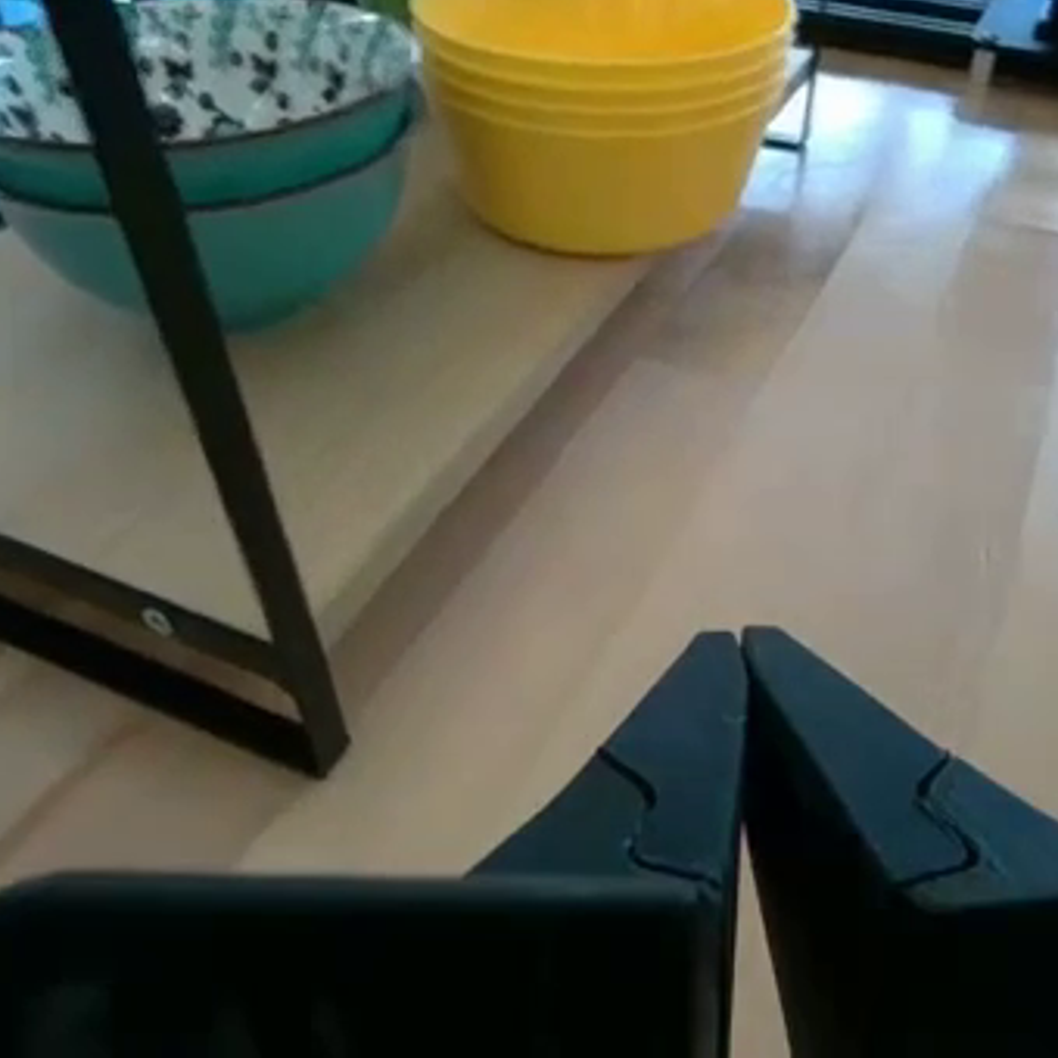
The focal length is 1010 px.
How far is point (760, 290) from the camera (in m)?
0.407
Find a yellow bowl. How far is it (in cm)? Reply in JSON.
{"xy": [586, 191], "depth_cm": 29.8}
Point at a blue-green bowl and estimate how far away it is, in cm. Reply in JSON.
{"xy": [281, 244], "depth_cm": 24.3}
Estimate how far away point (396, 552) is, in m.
0.233
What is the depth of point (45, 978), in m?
0.035
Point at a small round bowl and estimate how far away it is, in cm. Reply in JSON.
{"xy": [275, 73], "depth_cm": 30.3}
